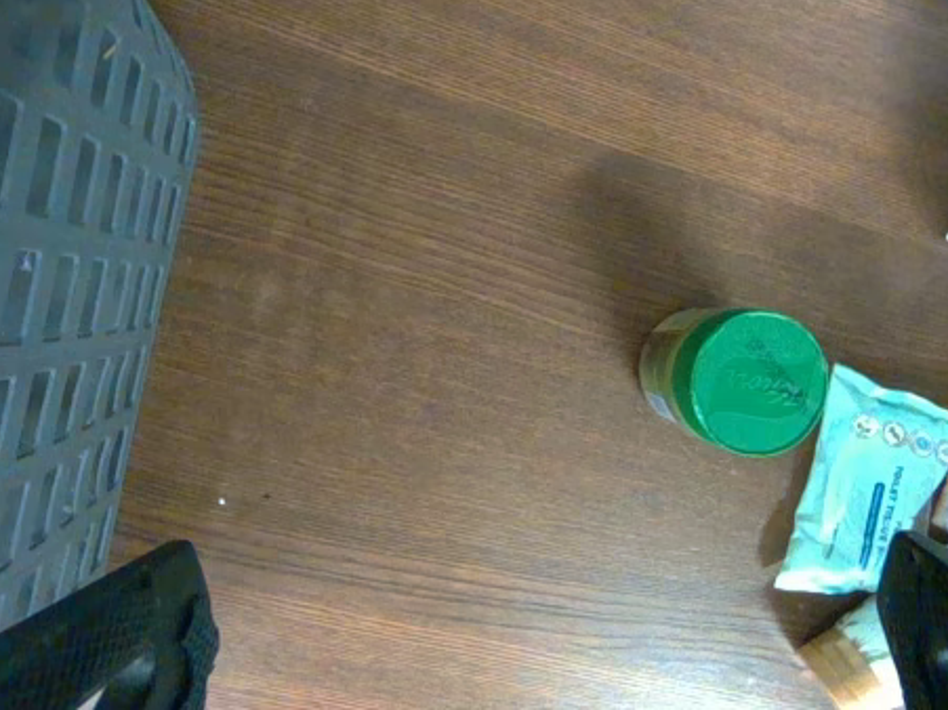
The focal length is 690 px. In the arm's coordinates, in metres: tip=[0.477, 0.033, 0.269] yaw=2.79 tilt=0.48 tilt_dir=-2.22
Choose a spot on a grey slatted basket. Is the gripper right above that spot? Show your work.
Grey slatted basket: at (34, 99)
Spot straight below the gripper: (468, 395)
Offset right in the image ≈ -0.122 m
Offset up in the image ≈ 0.094 m
Image right, in the arm's axes = (cos(yaw), sin(yaw)) = (cos(2.79), sin(2.79)) = (-0.939, 0.344)
Image up, in the arm's axes = (-sin(yaw), cos(yaw)) = (-0.344, -0.939)
Move = offset right * image right + offset up * image up = -0.122 * (-0.939, 0.344) + 0.094 * (-0.344, -0.939) = (0.082, -0.130) m
New position = tip + move = (0.477, 0.033) + (0.082, -0.130) = (0.559, -0.097) m
Length of the move = sqrt(0.082^2 + (-0.130)^2) = 0.154 m
Lined up (within 0.02 m)? 0.154 >= 0.02, so no
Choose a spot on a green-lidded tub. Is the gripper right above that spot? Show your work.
Green-lidded tub: at (730, 360)
Spot straight below the gripper: (468, 395)
Offset right in the image ≈ 0.110 m
Offset up in the image ≈ 0.023 m
Image right, in the arm's axes = (cos(yaw), sin(yaw)) = (cos(2.79), sin(2.79)) = (-0.939, 0.344)
Image up, in the arm's axes = (-sin(yaw), cos(yaw)) = (-0.344, -0.939)
Move = offset right * image right + offset up * image up = 0.110 * (-0.939, 0.344) + 0.023 * (-0.344, -0.939) = (-0.111, 0.016) m
New position = tip + move = (0.477, 0.033) + (-0.111, 0.016) = (0.366, 0.049) m
Length of the move = sqrt((-0.111)^2 + 0.016^2) = 0.112 m
Lined up (within 0.02 m)? 0.112 >= 0.02, so no
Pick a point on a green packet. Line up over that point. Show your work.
Green packet: at (890, 437)
Spot straight below the gripper: (468, 395)
Offset right in the image ≈ 0.231 m
Offset up in the image ≈ -0.022 m
Image right, in the arm's axes = (cos(yaw), sin(yaw)) = (cos(2.79), sin(2.79)) = (-0.939, 0.344)
Image up, in the arm's axes = (-sin(yaw), cos(yaw)) = (-0.344, -0.939)
Move = offset right * image right + offset up * image up = 0.231 * (-0.939, 0.344) + (-0.022) * (-0.344, -0.939) = (-0.209, 0.100) m
New position = tip + move = (0.477, 0.033) + (-0.209, 0.100) = (0.268, 0.133) m
Length of the move = sqrt((-0.209)^2 + 0.100^2) = 0.232 m
Already lined up (within 0.02 m)? 0.232 >= 0.02, so no
